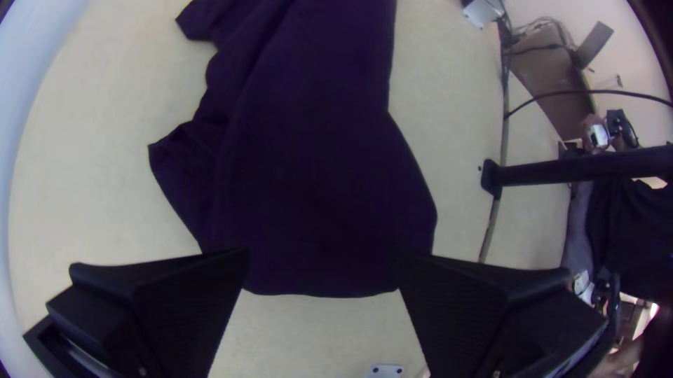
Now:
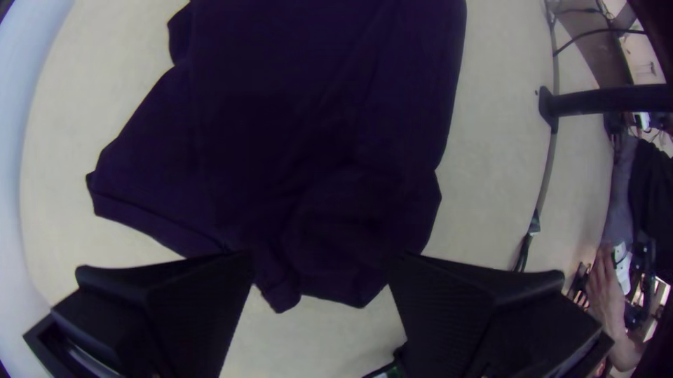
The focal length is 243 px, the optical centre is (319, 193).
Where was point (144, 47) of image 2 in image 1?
[121, 144]
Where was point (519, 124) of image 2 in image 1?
[457, 205]
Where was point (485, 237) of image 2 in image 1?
hidden
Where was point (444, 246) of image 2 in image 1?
[383, 316]
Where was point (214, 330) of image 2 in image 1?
on the gripper
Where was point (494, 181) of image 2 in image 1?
hidden
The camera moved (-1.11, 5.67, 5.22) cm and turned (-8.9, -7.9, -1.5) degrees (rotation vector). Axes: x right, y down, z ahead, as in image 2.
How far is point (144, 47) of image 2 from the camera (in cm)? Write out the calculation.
In image 1: (121, 144)
Lens distortion: too large to triangulate
Depth ≈ 16.3 cm
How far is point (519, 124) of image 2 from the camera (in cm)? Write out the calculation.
In image 1: (457, 205)
Lens distortion: too large to triangulate
Depth ≈ 19.4 cm
